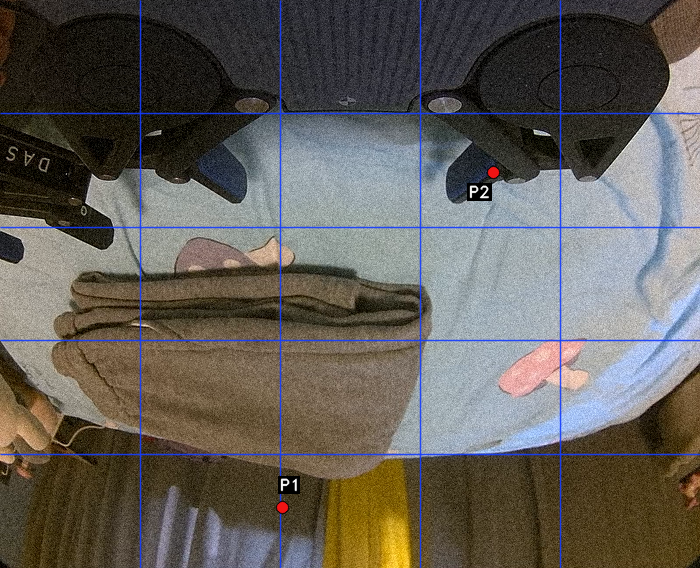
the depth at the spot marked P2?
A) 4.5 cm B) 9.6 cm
B)
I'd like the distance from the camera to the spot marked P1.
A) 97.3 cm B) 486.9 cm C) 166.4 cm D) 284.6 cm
A)
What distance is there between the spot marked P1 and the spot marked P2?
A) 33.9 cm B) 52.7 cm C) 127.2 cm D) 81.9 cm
C)
